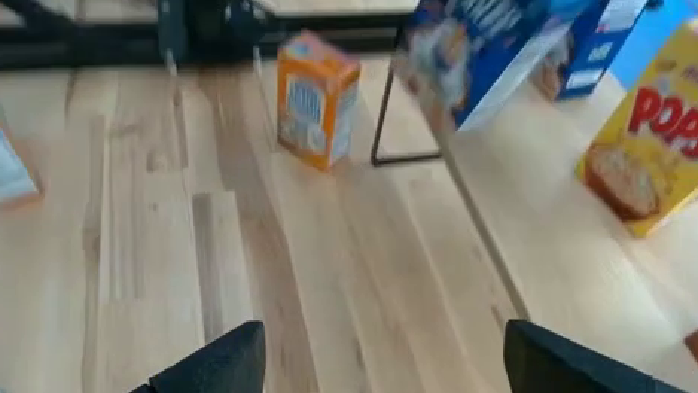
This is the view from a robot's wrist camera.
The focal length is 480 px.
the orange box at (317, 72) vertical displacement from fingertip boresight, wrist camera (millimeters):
up 59
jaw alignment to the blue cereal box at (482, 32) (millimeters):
right 70, up 80
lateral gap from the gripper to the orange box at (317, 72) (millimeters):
left 37
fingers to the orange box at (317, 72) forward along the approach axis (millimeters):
386
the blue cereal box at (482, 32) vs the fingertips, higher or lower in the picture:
higher
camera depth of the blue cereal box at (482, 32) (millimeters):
281
